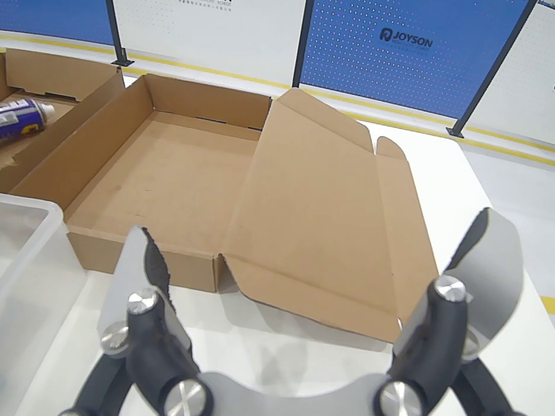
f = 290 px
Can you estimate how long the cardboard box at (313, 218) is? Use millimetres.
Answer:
About 481 millimetres.
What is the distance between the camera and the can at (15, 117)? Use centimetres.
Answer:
About 34.7 centimetres.
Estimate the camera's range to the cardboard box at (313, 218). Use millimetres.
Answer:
About 336 millimetres.
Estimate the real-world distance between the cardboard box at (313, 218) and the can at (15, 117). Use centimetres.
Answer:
About 41.1 centimetres.
